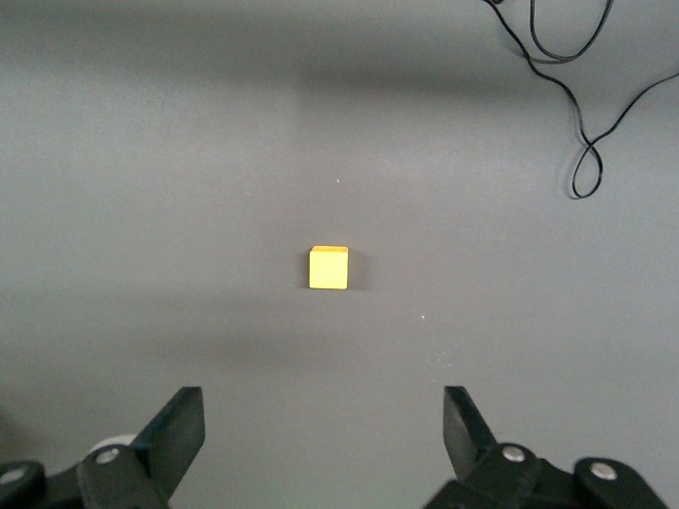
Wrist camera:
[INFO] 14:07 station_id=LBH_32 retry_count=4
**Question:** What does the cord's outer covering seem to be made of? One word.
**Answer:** Rubber

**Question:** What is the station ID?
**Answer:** It's LBH_32

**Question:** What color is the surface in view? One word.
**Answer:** Gray

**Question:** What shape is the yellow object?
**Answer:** It is shaped like a cube.

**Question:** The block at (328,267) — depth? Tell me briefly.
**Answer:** The range from the camera to the block at (328,267) is 0.551 meters.

